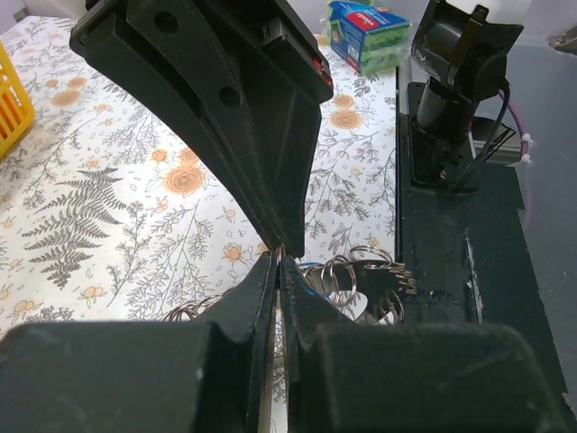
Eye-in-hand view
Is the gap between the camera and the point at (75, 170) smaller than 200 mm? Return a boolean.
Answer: False
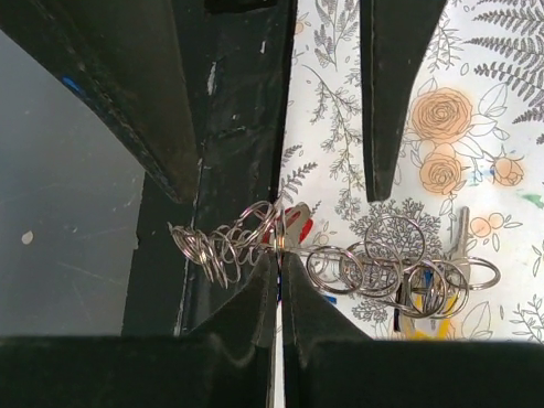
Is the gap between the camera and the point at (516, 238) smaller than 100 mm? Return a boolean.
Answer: False
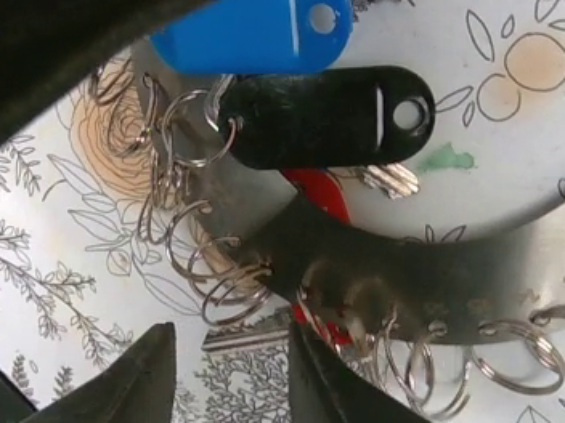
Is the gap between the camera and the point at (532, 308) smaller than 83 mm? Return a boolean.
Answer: False
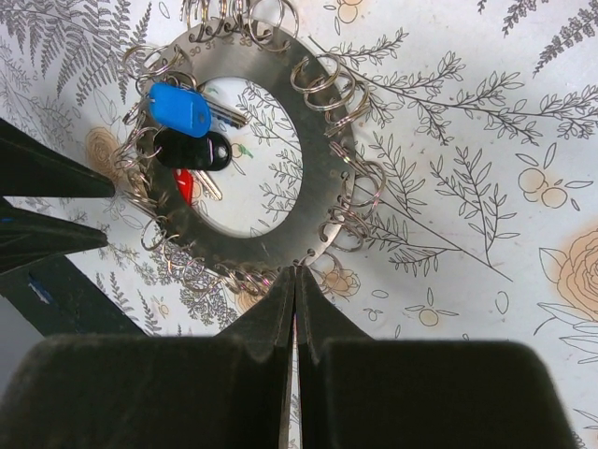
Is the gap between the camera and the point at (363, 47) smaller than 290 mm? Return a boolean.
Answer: True
